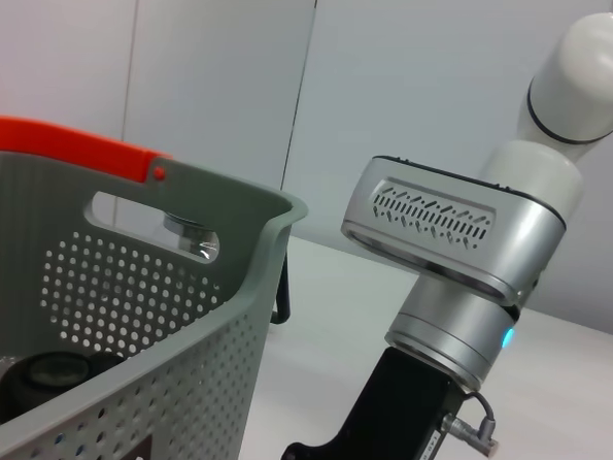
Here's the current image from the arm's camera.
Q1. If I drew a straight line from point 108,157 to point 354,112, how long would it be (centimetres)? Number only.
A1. 54.8

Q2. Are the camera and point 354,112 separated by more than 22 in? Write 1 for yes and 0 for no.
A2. 1

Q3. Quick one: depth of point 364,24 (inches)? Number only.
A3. 35.3

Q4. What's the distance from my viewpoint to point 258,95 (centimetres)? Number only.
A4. 83.8

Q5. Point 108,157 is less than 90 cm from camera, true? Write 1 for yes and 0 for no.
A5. 1

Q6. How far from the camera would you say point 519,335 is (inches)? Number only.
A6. 30.1

